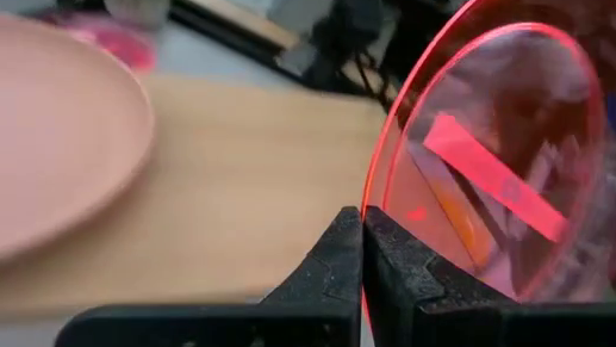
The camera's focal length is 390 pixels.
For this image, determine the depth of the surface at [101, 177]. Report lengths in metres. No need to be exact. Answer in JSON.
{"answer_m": 0.23}
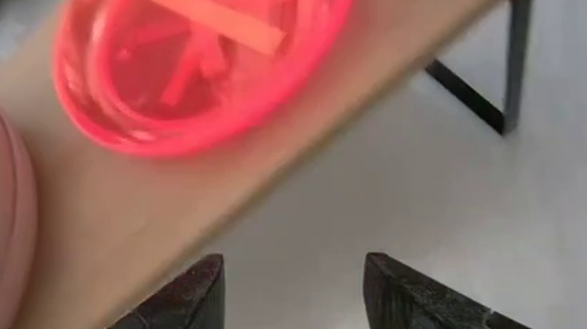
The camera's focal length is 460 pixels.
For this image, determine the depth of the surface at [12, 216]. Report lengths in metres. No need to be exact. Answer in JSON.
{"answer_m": 0.19}
